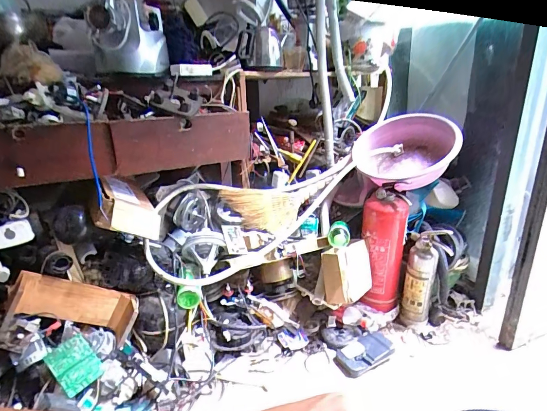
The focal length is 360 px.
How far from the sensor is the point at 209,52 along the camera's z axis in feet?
4.204

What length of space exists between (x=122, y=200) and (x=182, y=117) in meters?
0.281

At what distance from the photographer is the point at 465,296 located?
52.57 inches

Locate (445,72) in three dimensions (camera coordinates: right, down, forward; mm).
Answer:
(643, -496, 1360)

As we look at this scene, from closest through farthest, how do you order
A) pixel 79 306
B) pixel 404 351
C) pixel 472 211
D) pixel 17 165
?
pixel 17 165 → pixel 79 306 → pixel 404 351 → pixel 472 211

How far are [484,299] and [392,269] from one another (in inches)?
16.74

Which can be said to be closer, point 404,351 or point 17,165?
point 17,165

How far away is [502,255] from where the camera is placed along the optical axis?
4.212 ft

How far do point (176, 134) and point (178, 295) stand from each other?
458 mm

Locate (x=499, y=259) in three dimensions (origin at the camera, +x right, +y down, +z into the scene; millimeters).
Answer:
(803, 193, 1294)

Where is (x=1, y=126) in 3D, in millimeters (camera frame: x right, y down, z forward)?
(-599, -173, 802)

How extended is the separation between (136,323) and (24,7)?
1031 mm

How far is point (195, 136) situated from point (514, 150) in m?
1.005

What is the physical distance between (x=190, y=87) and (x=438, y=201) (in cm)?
95.8

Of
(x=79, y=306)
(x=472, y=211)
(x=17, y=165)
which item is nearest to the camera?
(x=17, y=165)

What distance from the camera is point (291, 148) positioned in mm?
1418

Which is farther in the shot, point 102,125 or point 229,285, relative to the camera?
point 229,285

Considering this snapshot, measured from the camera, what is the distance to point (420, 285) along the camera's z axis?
3.940 ft

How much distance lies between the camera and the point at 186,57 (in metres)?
1.267

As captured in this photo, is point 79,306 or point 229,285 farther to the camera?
point 229,285

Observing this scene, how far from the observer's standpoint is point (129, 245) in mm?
1112

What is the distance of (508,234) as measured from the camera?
1252 mm

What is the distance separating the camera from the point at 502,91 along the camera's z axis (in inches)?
55.63
